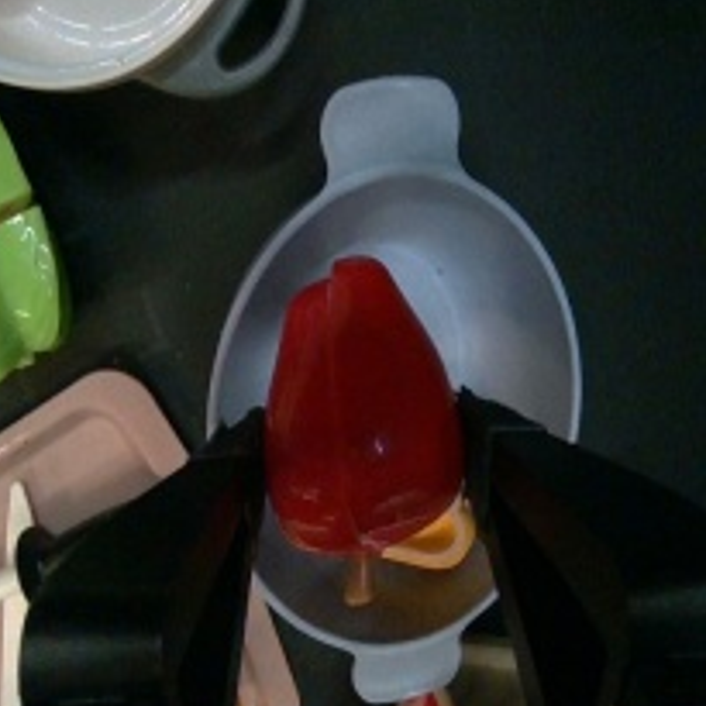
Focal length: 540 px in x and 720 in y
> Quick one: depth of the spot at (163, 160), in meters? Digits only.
0.187
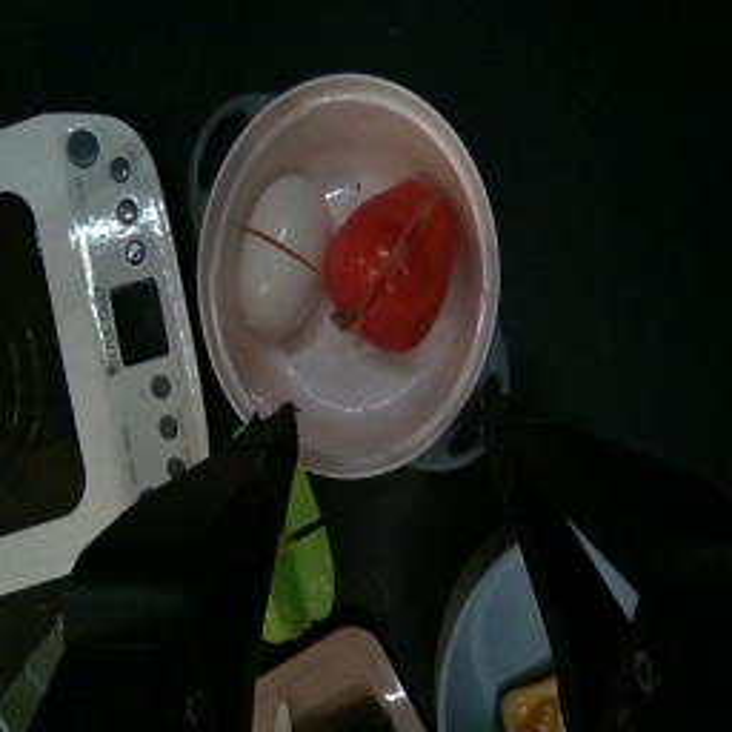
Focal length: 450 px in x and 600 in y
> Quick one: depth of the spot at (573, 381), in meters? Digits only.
0.220
